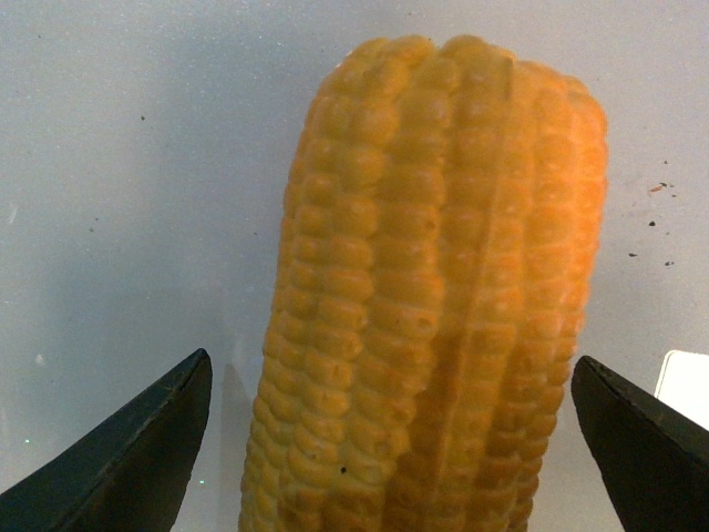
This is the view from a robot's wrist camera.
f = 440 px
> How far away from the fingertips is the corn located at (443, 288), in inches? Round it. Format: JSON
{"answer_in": 2}
